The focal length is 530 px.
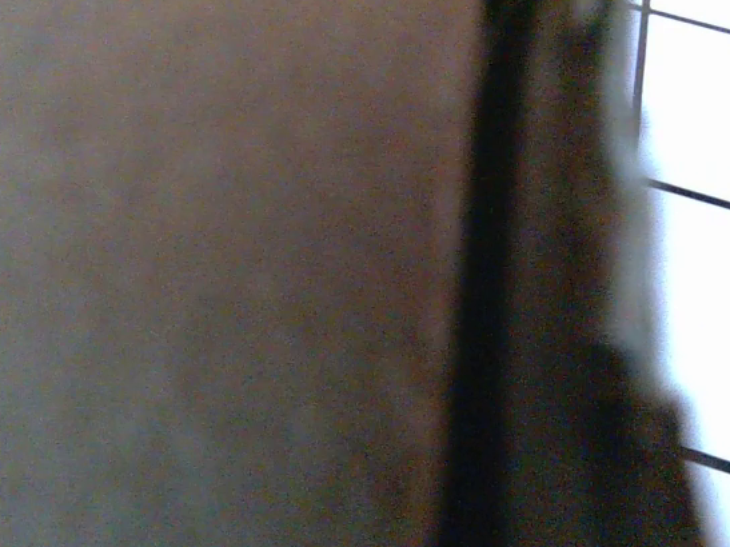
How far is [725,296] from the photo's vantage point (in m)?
0.192

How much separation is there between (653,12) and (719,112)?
0.061 meters

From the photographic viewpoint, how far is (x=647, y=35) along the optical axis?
0.245m

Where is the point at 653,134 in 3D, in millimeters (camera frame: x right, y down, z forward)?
(119, -57, 220)

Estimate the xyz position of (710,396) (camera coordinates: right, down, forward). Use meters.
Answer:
(0.113, 0.040, 0.175)

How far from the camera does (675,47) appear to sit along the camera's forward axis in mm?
243

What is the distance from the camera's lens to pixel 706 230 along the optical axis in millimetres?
203

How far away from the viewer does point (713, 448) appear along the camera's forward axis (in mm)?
168

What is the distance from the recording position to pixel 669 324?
0.606 feet

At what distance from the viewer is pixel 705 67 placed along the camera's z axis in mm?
240

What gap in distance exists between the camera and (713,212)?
20.6cm

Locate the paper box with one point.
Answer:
[184,270]
